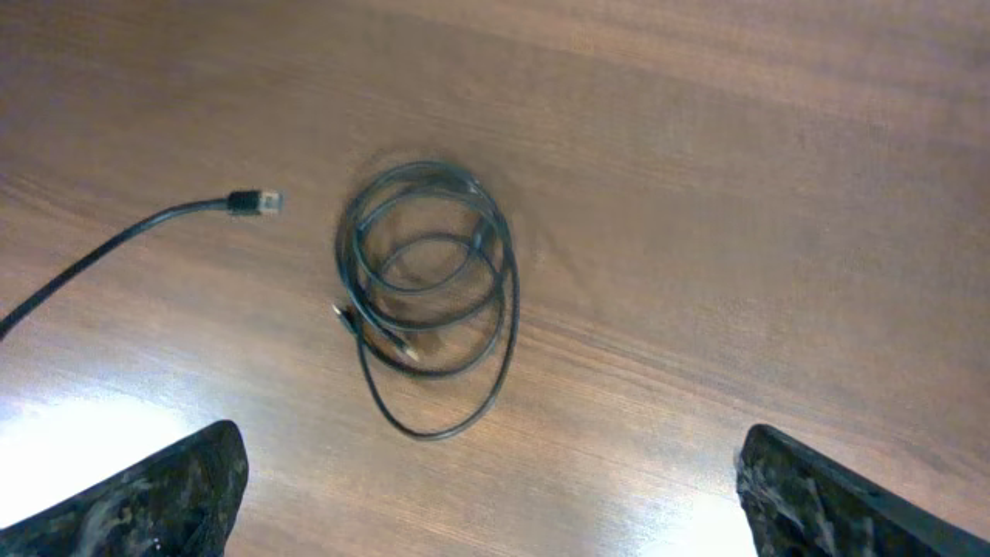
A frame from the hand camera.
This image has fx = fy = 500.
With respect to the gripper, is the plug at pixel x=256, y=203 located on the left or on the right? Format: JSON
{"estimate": "left"}
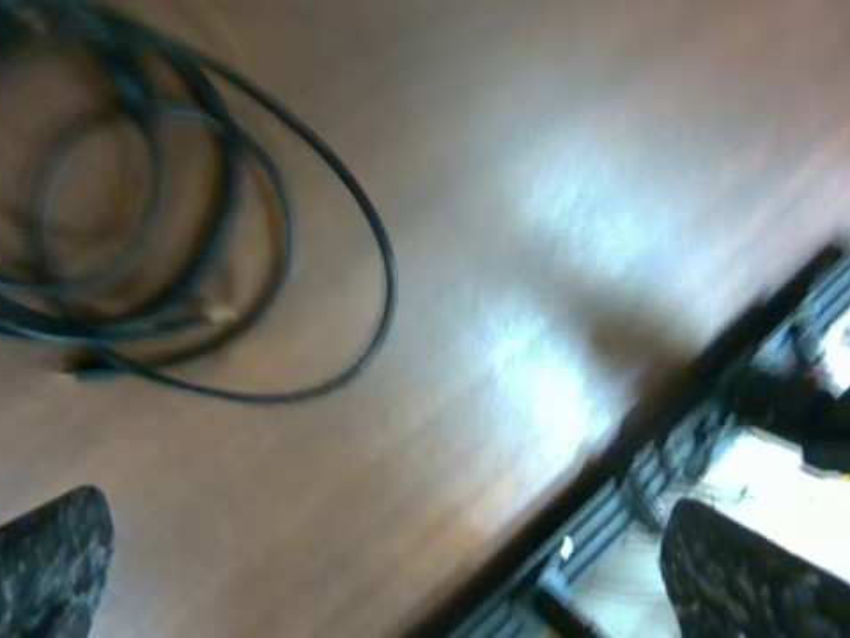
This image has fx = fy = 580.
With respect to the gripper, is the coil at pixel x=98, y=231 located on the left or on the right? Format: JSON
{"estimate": "left"}
